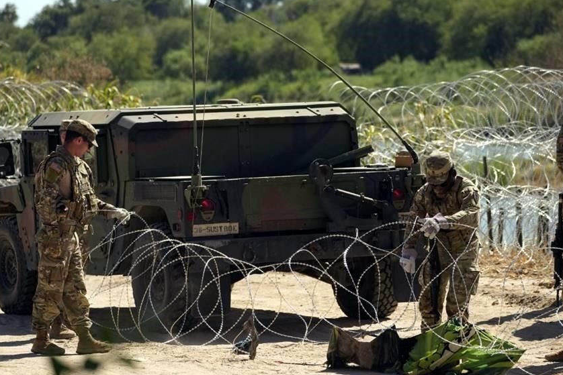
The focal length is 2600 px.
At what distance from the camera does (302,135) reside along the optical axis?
71.7 feet

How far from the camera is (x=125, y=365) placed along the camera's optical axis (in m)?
7.06

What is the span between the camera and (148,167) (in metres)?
20.8

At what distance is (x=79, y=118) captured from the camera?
22.0m

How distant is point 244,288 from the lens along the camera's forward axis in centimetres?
2626

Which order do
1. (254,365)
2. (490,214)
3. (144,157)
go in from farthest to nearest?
(490,214) → (144,157) → (254,365)

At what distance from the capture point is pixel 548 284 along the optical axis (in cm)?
2448

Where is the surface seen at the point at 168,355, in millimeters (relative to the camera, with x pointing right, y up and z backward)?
(-782, -1161, -17953)

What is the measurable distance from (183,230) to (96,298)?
19.4 feet

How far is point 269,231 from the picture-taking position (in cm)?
1991

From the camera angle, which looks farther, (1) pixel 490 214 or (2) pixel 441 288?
(1) pixel 490 214

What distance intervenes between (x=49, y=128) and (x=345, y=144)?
2543 mm

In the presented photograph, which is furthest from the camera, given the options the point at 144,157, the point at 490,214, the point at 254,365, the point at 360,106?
the point at 360,106

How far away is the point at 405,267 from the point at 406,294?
3439mm

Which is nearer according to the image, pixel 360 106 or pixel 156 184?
pixel 156 184

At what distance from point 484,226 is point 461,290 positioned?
11045 millimetres

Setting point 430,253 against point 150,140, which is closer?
point 430,253

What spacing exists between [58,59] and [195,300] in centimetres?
5347

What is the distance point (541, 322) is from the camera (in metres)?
21.1

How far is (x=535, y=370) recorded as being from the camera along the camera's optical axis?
16736mm

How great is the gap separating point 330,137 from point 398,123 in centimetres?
1690

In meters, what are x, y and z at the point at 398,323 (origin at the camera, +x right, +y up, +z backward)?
(0.95, -1.11, -21.12)

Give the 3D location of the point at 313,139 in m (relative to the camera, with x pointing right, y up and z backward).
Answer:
(0.27, 0.41, -21.94)
